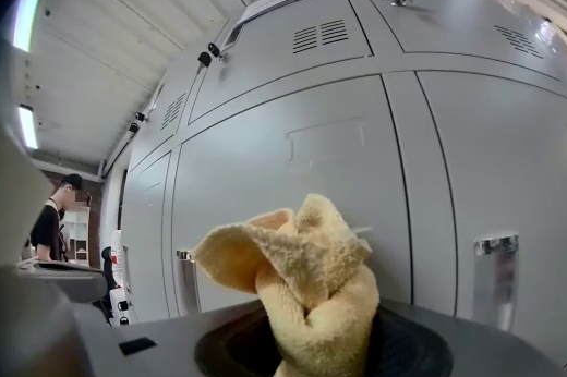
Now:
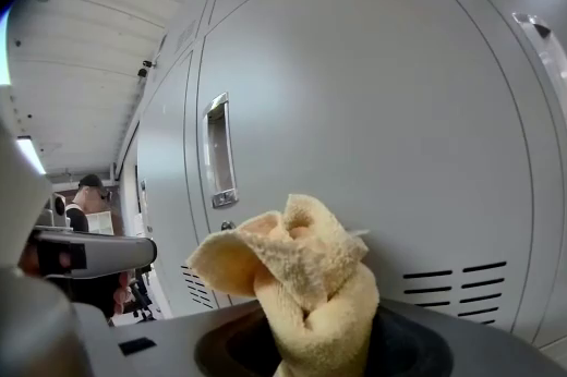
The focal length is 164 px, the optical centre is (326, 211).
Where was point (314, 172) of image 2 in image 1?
hidden
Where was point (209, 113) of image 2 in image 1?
[182, 257]
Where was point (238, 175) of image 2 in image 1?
hidden
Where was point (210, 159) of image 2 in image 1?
[185, 297]
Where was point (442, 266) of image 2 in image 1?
out of view
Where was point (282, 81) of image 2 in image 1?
hidden
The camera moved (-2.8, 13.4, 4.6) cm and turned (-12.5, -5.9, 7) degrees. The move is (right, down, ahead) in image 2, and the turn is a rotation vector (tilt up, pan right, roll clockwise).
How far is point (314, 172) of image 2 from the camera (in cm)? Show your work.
Same point in image 1: hidden, so can't triangulate
Estimated depth ≈ 10.0 cm
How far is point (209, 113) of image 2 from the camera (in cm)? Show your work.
Same point in image 1: (182, 257)
Lens distortion: too large to triangulate
Estimated depth ≈ 13.1 cm
